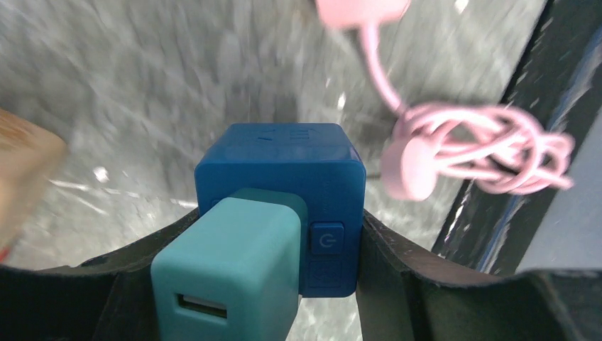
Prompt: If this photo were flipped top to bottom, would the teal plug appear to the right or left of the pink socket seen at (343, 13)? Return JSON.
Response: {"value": "left"}

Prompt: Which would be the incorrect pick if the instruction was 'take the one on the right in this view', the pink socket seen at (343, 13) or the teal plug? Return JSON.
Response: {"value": "the teal plug"}

